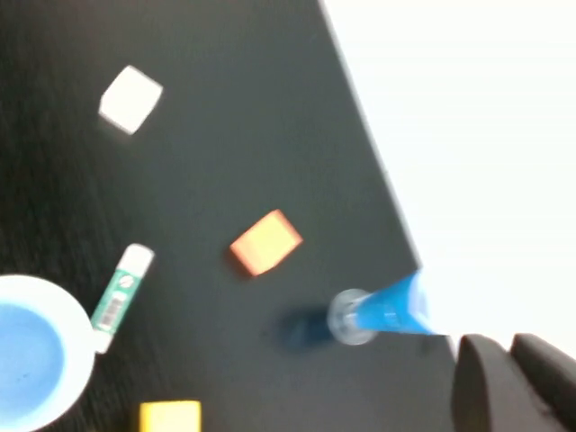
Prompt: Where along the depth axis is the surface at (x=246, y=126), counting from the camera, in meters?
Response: 0.547

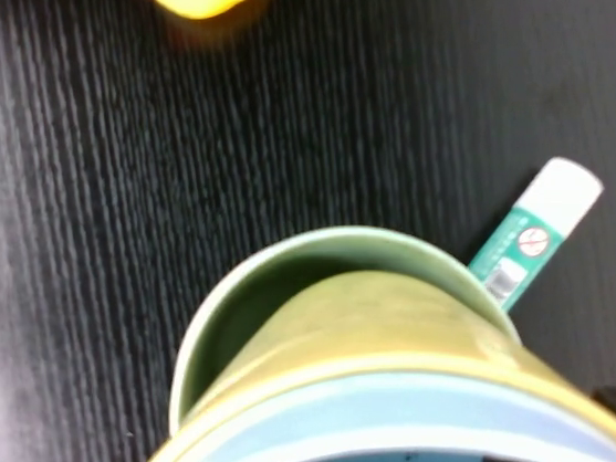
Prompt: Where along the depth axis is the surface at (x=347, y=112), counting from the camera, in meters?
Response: 0.264

